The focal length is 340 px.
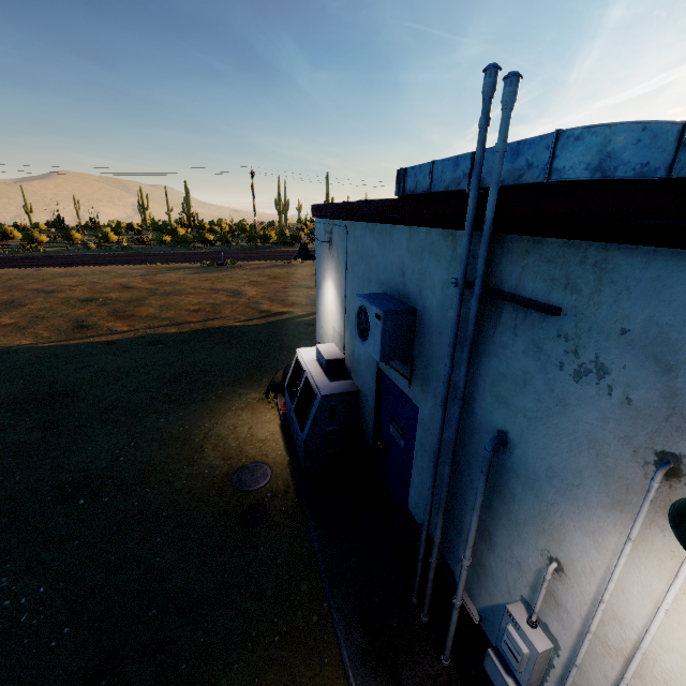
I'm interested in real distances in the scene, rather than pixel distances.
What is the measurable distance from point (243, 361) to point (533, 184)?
8.88 metres

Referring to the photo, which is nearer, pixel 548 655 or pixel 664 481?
pixel 664 481

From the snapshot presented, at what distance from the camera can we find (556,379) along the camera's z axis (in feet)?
6.62

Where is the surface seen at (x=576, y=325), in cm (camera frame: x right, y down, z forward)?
(127, -10, 188)

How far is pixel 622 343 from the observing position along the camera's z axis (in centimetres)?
166

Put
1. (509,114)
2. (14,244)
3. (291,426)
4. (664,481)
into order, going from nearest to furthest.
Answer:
(664,481) < (509,114) < (291,426) < (14,244)

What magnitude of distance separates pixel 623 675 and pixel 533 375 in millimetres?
1559

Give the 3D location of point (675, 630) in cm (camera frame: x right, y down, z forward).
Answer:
(150, 130, 154)

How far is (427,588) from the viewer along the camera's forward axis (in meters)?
3.54

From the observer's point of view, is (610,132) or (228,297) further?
(228,297)

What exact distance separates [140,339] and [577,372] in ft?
44.5

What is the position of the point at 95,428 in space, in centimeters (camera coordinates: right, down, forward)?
(-532, 183, 738)

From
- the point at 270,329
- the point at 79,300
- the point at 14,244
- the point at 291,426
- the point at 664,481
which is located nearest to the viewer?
the point at 664,481

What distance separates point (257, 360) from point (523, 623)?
917cm

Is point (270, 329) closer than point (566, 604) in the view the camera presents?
No

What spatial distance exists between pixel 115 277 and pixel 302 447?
23.0 metres

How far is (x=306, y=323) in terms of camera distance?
1423 centimetres

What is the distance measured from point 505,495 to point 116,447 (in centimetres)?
707

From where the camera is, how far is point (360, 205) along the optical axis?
449 centimetres

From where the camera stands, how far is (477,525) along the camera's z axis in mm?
2713

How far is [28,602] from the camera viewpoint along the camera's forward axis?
4.02m

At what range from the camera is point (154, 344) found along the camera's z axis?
11945 millimetres

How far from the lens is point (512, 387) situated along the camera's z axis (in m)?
2.35
